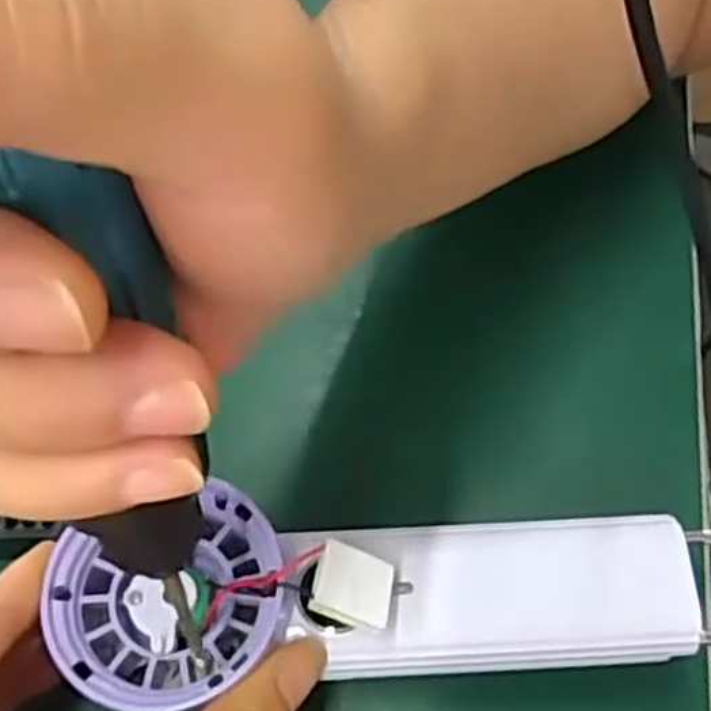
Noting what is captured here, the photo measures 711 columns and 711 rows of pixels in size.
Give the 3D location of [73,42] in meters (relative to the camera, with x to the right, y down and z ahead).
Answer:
(-0.027, -0.030, 0.089)

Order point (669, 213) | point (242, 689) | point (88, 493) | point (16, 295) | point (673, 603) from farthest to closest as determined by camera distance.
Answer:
1. point (669, 213)
2. point (673, 603)
3. point (242, 689)
4. point (88, 493)
5. point (16, 295)

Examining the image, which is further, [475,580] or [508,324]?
[508,324]

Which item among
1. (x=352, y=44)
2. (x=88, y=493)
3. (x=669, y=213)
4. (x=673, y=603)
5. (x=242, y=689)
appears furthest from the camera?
(x=669, y=213)

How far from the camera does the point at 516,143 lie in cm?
27.8

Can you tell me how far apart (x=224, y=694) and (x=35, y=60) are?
0.583 feet

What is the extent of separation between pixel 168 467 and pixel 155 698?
0.117 metres

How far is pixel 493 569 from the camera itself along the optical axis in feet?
0.841

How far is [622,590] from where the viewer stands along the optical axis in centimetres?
25.2

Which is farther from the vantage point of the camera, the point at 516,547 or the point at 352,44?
the point at 516,547

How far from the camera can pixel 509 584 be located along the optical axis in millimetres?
254

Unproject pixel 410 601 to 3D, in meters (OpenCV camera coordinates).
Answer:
(0.015, 0.068, 0.252)

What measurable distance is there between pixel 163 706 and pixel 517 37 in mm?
200

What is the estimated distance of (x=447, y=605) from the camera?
0.826ft

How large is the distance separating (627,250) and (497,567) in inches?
6.12

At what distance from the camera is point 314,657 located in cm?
24.4

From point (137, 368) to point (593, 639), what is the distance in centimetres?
17.4

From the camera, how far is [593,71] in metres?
0.293

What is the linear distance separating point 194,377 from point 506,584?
15.5cm

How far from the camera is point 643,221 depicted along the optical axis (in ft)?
1.152

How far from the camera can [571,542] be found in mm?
260

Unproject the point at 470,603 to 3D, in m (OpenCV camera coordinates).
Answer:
(0.032, 0.068, 0.252)
